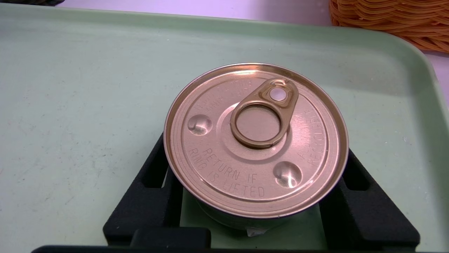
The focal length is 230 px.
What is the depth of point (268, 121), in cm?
8.6
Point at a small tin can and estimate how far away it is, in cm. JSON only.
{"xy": [256, 134], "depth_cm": 8.3}
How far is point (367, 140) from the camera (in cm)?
13.4
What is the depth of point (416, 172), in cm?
12.4
